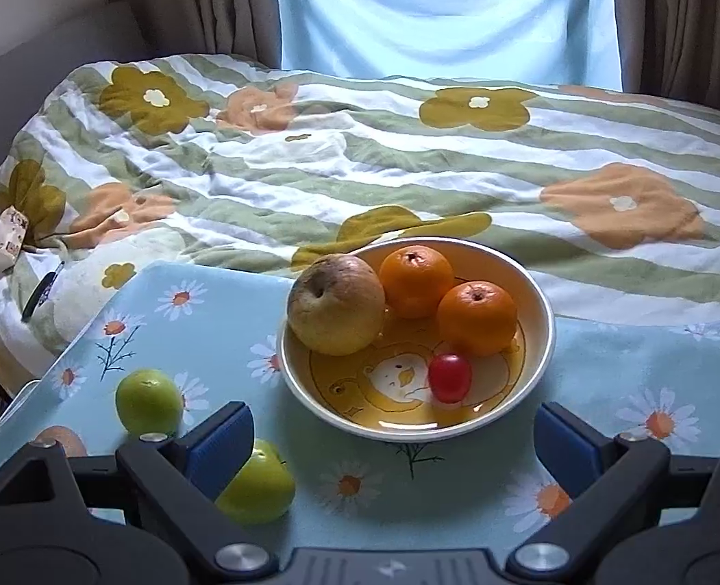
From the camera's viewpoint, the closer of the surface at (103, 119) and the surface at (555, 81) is the surface at (103, 119).
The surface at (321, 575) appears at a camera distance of 55mm.
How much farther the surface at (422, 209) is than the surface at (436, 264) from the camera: 483mm.
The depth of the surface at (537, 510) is 277mm.
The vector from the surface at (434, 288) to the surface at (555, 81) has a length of 1376mm.
